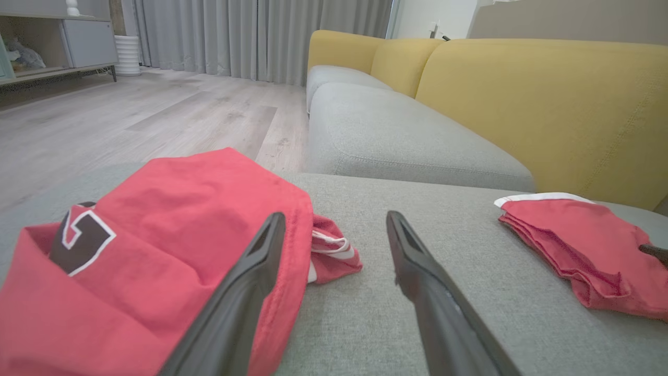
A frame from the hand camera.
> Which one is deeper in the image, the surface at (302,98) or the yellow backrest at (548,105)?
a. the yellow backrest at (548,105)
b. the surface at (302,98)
b
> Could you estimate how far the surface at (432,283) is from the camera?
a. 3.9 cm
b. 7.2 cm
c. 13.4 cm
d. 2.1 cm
b
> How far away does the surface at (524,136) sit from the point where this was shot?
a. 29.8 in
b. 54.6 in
a
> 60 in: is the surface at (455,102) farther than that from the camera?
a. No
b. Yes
a
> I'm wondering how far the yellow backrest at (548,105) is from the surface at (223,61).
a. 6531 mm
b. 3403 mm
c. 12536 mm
b
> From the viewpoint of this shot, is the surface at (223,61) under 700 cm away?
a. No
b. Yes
b
